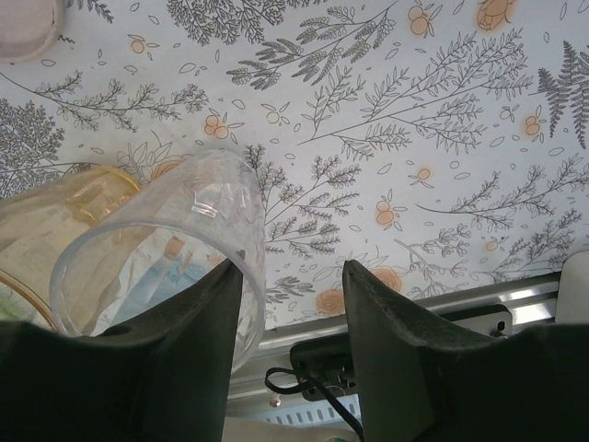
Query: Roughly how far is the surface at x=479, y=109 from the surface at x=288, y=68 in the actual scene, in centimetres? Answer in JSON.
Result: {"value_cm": 13.2}
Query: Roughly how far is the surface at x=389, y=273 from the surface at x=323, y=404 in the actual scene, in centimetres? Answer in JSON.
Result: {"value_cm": 16.8}
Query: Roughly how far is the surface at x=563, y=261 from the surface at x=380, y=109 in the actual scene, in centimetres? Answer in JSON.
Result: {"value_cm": 20.7}
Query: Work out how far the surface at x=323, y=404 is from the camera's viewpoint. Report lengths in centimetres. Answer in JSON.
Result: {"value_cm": 36.9}
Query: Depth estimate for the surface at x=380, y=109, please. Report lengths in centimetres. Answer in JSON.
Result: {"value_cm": 24.3}
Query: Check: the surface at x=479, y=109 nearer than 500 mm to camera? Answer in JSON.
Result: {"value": true}
